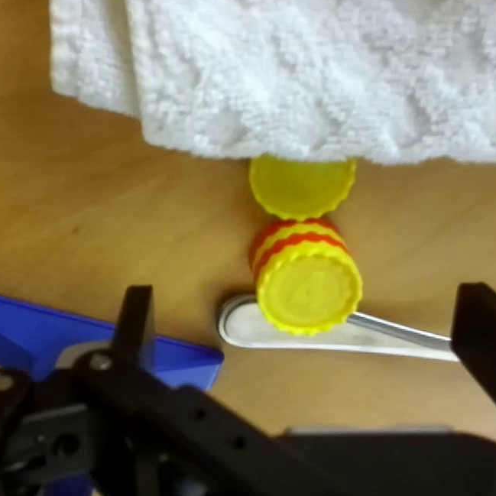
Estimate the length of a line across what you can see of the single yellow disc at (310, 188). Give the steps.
True size ≈ 3.0 cm
Edges: (250, 185), (349, 191)
Apparent size = sqrt((349 - 250)^2 + (191 - 185)^2) = 99 px
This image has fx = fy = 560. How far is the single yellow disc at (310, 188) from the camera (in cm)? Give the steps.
Distance from the camera = focal length * true size / apparent size = 560 * 3.0 / 99 = 17.0 cm
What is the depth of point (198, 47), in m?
0.126
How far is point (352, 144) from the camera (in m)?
0.145
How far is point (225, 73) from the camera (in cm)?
12.9
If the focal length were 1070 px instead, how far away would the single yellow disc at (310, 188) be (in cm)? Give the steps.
Distance from the camera = focal length * true size / apparent size = 1070 * 3.0 / 99 = 32.4 cm
